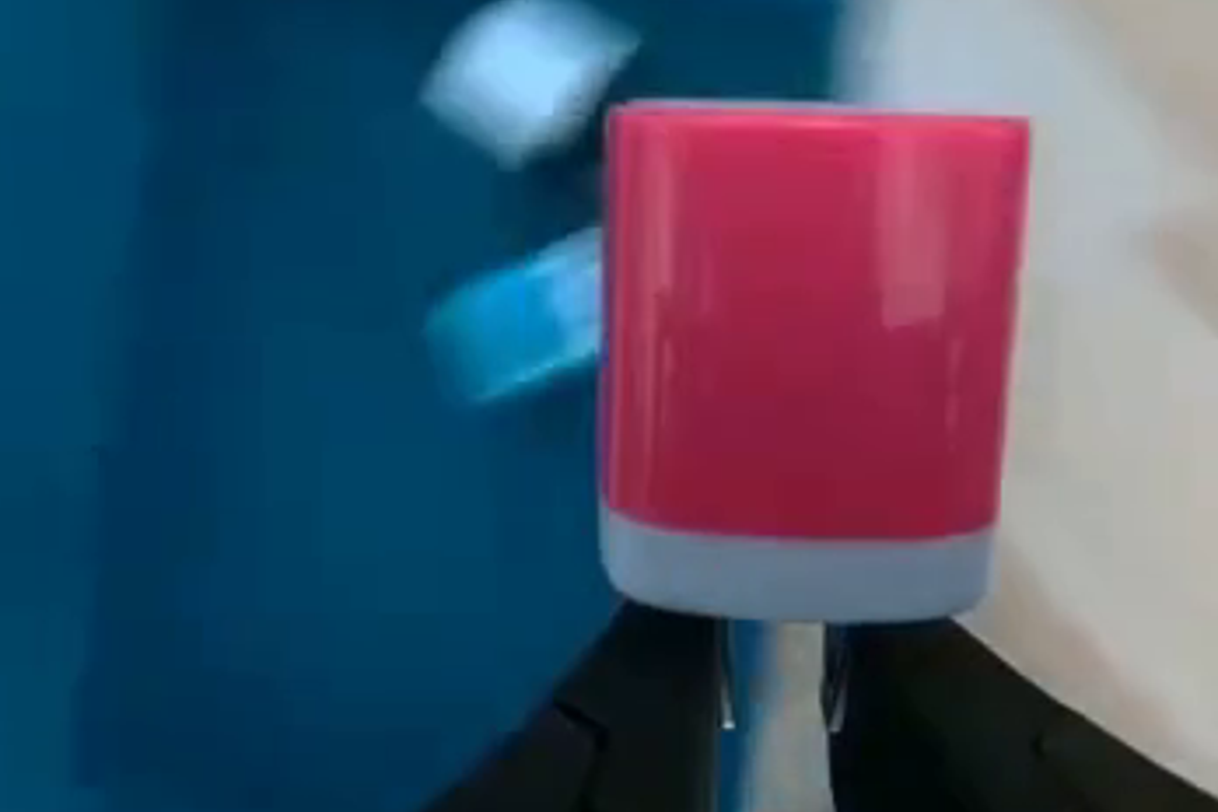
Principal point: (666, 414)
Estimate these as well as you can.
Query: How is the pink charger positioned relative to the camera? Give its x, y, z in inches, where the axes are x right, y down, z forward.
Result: (0.4, -0.5, 3.0)
